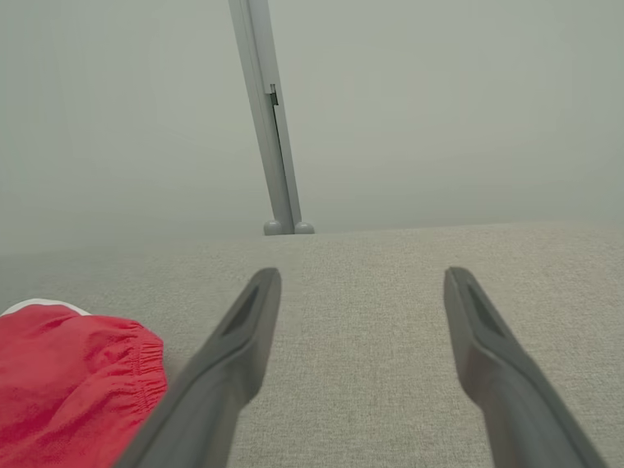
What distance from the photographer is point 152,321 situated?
1.228 ft

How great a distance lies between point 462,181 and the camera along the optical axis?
72.2 centimetres

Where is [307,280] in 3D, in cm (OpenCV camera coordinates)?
(-0.5, 4.6, 40.5)

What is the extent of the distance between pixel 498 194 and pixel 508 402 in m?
0.73

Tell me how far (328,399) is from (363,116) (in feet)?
1.76

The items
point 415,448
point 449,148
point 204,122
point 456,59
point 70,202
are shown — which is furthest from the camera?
point 70,202

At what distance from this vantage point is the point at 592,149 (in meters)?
0.65

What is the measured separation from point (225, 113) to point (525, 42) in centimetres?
51.4

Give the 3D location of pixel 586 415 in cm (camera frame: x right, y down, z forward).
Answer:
(17.4, 11.6, 23.6)

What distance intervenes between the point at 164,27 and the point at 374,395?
26.92 inches

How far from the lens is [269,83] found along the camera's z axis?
2.332 feet

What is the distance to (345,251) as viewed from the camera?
1.489ft

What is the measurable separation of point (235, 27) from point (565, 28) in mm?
517

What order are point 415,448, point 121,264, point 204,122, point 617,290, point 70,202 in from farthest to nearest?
point 70,202 → point 204,122 → point 121,264 → point 617,290 → point 415,448

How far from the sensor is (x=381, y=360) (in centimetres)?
29.6

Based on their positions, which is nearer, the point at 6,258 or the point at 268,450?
the point at 268,450

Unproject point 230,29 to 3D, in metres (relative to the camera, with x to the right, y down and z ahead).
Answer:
(-0.132, -0.336, 0.685)

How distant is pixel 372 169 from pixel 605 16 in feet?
1.40

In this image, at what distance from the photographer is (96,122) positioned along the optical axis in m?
0.80

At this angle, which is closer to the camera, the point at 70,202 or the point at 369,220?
the point at 369,220

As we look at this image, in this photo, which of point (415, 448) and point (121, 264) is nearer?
point (415, 448)

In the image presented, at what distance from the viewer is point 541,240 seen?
1.413ft

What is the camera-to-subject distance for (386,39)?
0.64 metres
